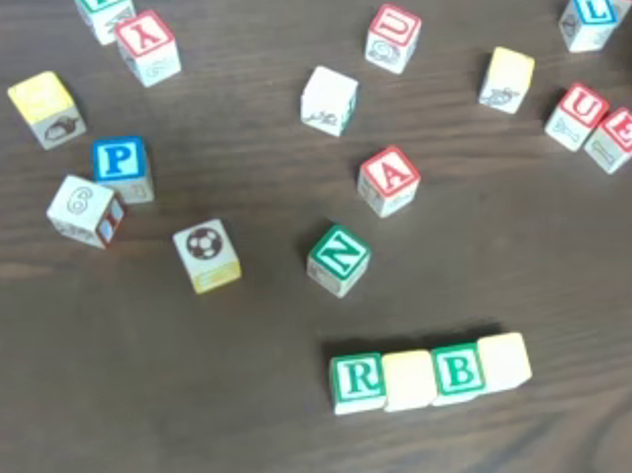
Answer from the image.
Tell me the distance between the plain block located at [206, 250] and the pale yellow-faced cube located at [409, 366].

roughly 141 millimeters

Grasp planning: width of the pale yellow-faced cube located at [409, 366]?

roughly 30 millimeters

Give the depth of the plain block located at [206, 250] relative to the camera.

roughly 400 millimeters

